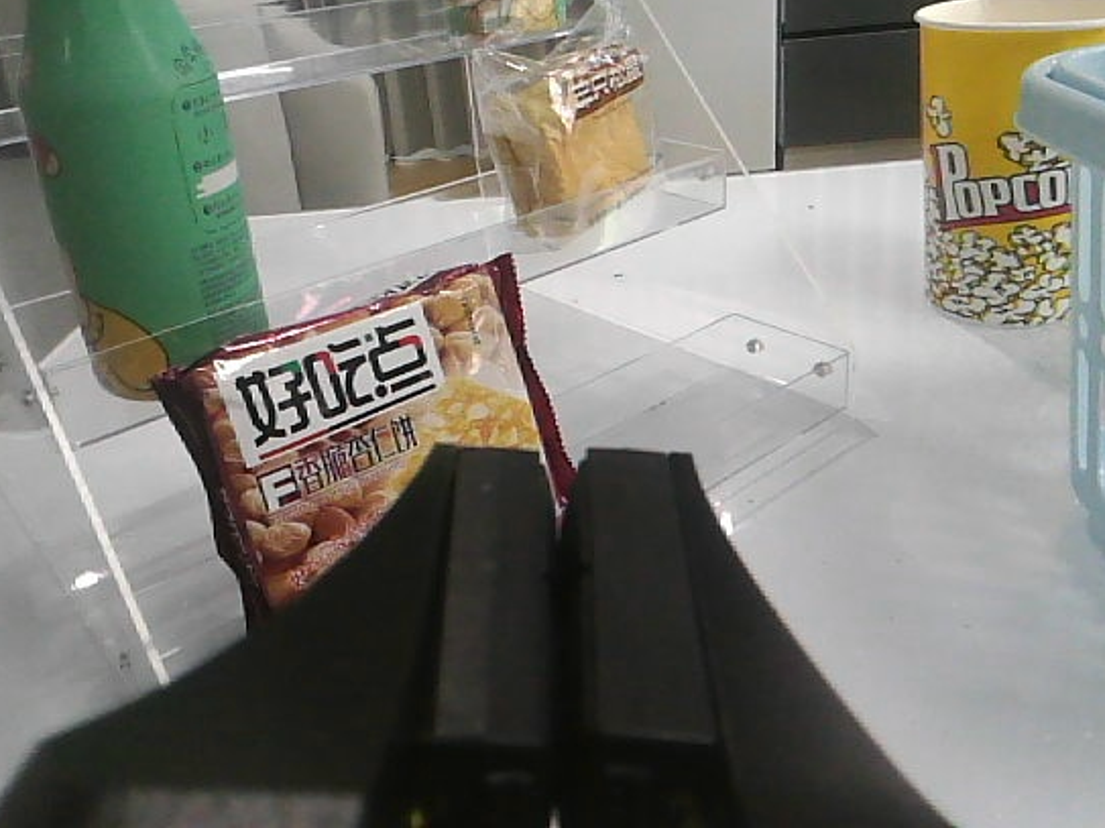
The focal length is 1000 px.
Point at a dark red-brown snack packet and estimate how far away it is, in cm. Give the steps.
Location: (369, 442)
Endpoints: (207, 495), (535, 370)
Size in pixels = √((535 - 207)² + (495 - 370)²) = 351 px
Actual size ≈ 13.5 cm
Depth = focal length × actual size / size in pixels = 1000 × 13.5 / 351 = 38.5 cm
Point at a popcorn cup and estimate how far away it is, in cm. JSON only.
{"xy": [1020, 157], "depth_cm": 54.3}
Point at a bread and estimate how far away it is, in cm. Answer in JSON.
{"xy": [566, 137], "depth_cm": 46.4}
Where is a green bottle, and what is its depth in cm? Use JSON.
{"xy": [125, 137], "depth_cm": 33.3}
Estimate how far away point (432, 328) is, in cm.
37.6
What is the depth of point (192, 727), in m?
0.066
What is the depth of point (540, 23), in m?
0.522
